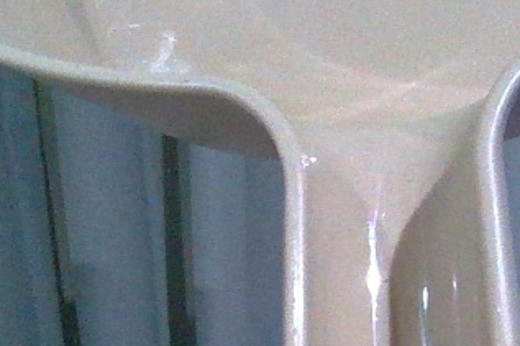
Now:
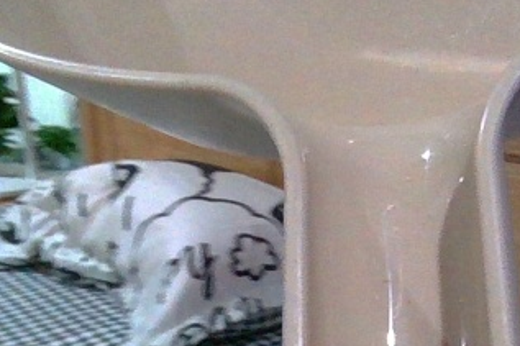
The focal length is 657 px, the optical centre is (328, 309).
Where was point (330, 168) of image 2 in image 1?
moved
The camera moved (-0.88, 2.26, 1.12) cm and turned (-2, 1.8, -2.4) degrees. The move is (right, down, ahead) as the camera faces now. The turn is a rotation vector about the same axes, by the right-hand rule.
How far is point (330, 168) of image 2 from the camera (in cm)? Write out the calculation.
Same point in image 1: it moved, so can't triangulate
Estimated depth: about 10.2 cm
